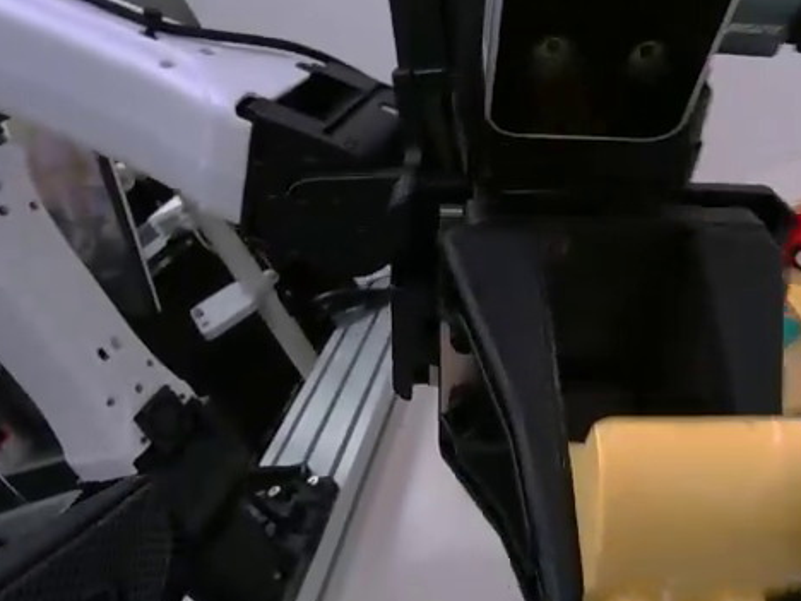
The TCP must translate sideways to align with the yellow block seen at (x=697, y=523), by 3 cm to the right.
